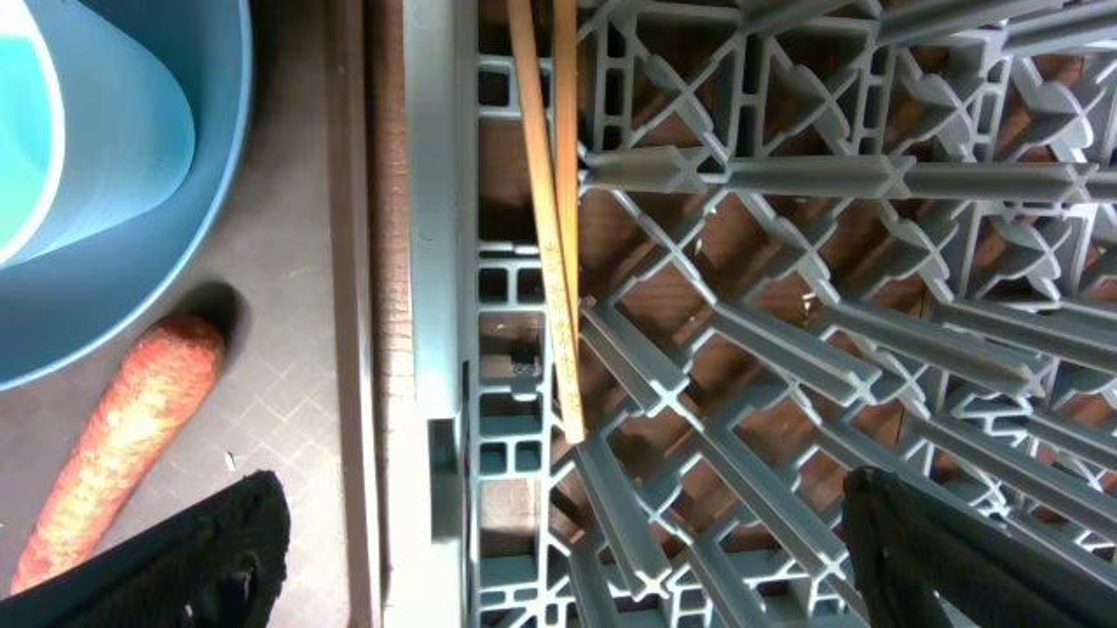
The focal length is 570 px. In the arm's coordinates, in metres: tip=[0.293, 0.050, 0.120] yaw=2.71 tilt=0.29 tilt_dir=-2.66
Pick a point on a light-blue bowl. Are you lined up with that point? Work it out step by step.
Light-blue bowl: pixel (75, 293)
Spot straight below the gripper: (494, 336)
Error right in the picture ≈ -0.127 m
Error up in the picture ≈ 0.024 m
Picture right, in the arm's axes = (cos(yaw), sin(yaw)) = (cos(2.71), sin(2.71)) = (-0.908, 0.418)
Picture up, in the arm's axes = (-sin(yaw), cos(yaw)) = (-0.418, -0.908)
Move = error right * picture right + error up * picture up = -0.127 * (-0.908, 0.418) + 0.024 * (-0.418, -0.908) = (0.105, -0.075) m
New position = tip + move = (0.293, 0.050) + (0.105, -0.075) = (0.398, -0.025) m
Length of the move = sqrt(0.105^2 + (-0.075)^2) = 0.129 m
Lined up (within 0.02 m)? 0.129 >= 0.02, so no
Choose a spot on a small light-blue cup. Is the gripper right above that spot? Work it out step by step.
Small light-blue cup: pixel (95, 110)
Spot straight below the gripper: (494, 336)
Error right in the picture ≈ -0.090 m
Error up in the picture ≈ 0.071 m
Picture right, in the arm's axes = (cos(yaw), sin(yaw)) = (cos(2.71), sin(2.71)) = (-0.908, 0.418)
Picture up, in the arm's axes = (-sin(yaw), cos(yaw)) = (-0.418, -0.908)
Move = error right * picture right + error up * picture up = -0.090 * (-0.908, 0.418) + 0.071 * (-0.418, -0.908) = (0.052, -0.102) m
New position = tip + move = (0.293, 0.050) + (0.052, -0.102) = (0.345, -0.052) m
Length of the move = sqrt(0.052^2 + (-0.102)^2) = 0.114 m
Lined up (within 0.02 m)? 0.114 >= 0.02, so no
